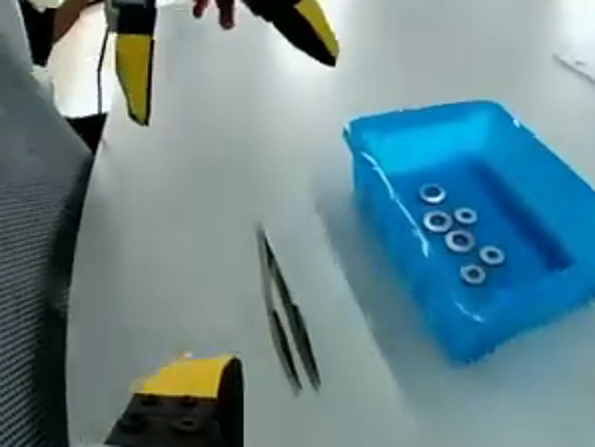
The spot at [118, 190] sits thirty-three centimetres from the camera.
The real-world distance between the container at [472, 318] and the spot at [118, 190] is approximately twenty-eight centimetres.
The distance separating the spot at [162, 46] and the spot at [516, 356] is roughly fifty-eight centimetres.
The z-distance from the camera to the spot at [336, 358] is twenty-one centimetres.
In this image, the depth of the spot at [442, 248] is roughly twenty-five centimetres.
